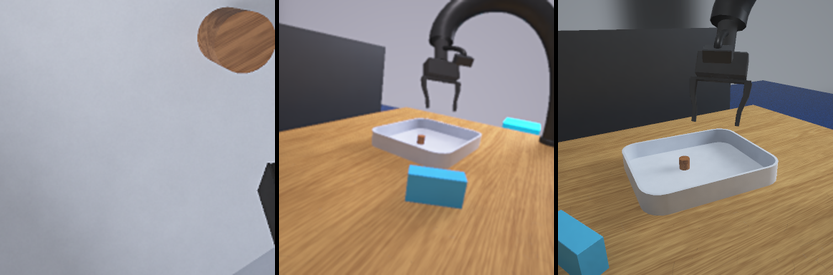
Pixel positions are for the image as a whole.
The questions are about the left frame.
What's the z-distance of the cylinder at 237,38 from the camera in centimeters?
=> 20.8 centimeters
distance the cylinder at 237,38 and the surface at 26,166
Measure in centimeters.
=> 10.0 centimeters
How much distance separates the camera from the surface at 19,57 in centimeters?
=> 21.9 centimeters
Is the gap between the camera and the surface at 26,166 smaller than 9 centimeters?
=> no
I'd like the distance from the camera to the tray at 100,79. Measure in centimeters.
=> 22.7 centimeters
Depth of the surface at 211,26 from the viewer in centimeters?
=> 21.4 centimeters
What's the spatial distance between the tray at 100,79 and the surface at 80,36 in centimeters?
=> 2.0 centimeters
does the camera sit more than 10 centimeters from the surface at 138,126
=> yes
